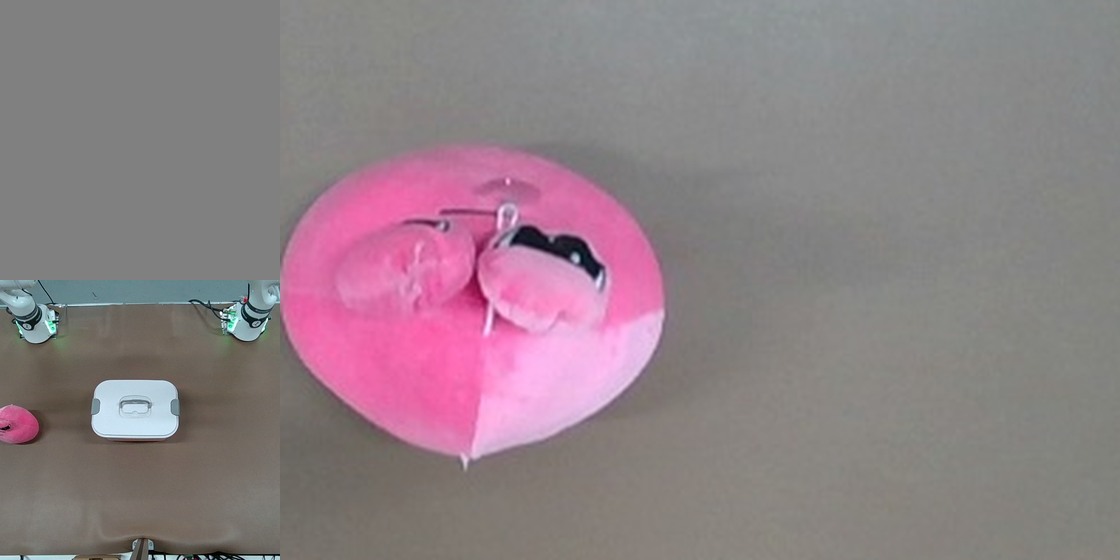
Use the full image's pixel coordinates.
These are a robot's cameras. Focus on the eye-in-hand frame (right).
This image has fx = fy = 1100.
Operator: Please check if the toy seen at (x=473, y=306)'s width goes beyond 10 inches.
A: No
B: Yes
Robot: A: No
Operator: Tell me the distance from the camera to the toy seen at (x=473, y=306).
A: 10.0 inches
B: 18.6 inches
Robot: B: 18.6 inches
